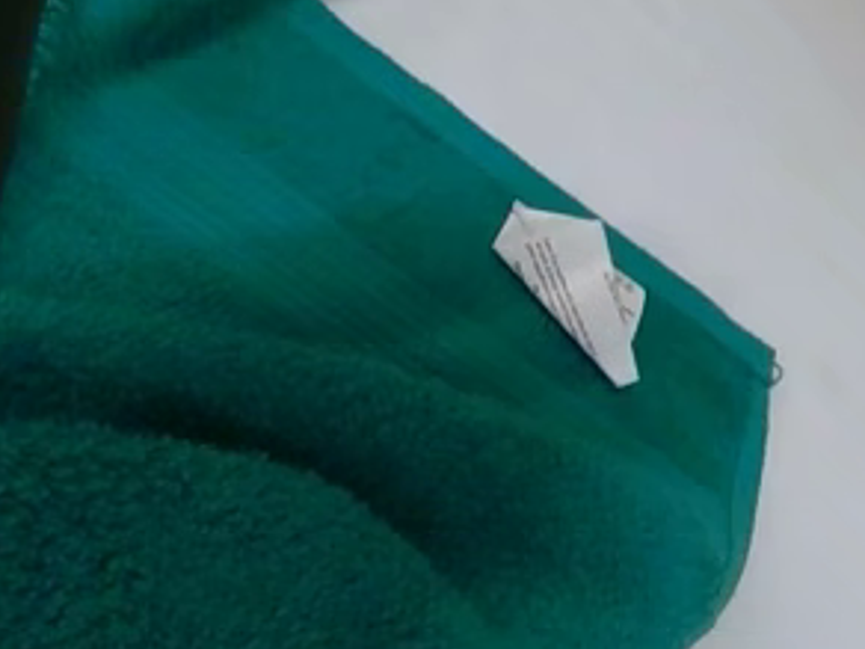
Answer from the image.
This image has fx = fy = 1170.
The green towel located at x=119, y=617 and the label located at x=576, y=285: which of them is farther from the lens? label
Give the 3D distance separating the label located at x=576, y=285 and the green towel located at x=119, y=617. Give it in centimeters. 16.7
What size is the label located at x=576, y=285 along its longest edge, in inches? 1.9
